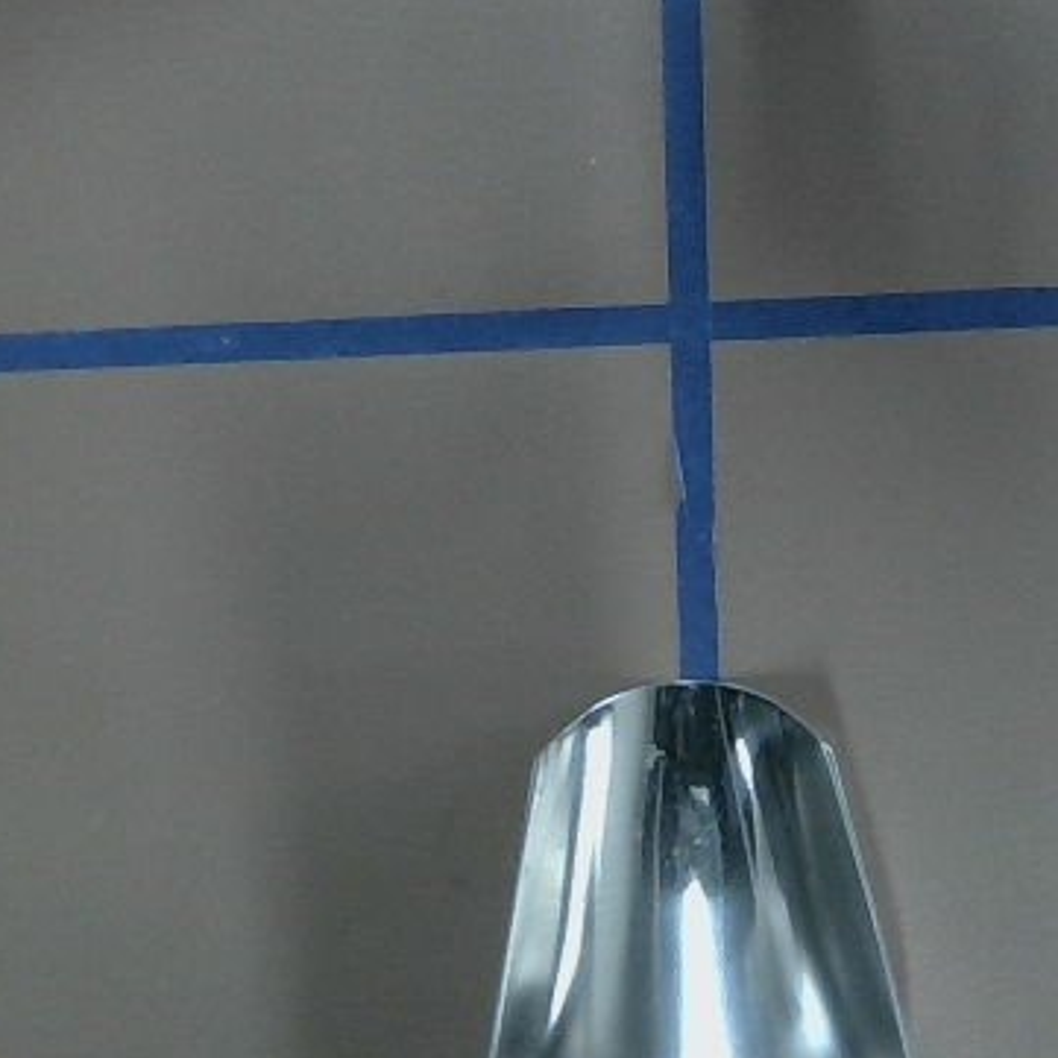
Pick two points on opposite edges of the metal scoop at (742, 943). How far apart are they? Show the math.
Real size: about 9.0 cm
Edges: (508, 943), (883, 943)
Size in pixels = 883 - 508 = 375 px
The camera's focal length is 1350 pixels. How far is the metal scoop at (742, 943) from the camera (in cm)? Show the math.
Depth = focal length * real size / size in pixels = 1350 * 9.0 / 375 = 32.4 cm
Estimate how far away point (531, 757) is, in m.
0.35
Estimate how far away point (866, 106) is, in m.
0.34
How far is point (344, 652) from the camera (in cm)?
34.9
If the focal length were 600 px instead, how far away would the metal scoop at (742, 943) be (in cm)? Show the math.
Depth = focal length * real size / size in pixels = 600 * 9.0 / 375 = 14.4 cm
